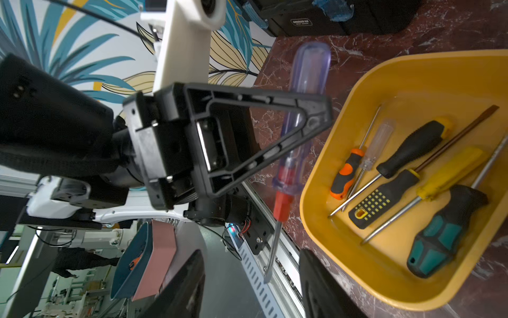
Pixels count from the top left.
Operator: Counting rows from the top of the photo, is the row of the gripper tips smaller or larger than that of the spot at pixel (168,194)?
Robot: Larger
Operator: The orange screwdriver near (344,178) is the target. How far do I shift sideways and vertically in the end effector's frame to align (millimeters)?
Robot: Right by 143 millimetres; down by 60 millimetres
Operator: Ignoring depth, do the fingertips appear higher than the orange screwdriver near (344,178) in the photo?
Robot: No
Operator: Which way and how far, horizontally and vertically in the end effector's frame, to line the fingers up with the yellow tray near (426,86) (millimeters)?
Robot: Right by 227 millimetres; up by 60 millimetres
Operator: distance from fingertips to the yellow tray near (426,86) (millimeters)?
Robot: Approx. 297 millimetres
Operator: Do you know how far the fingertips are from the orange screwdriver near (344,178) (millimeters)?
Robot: Approx. 228 millimetres
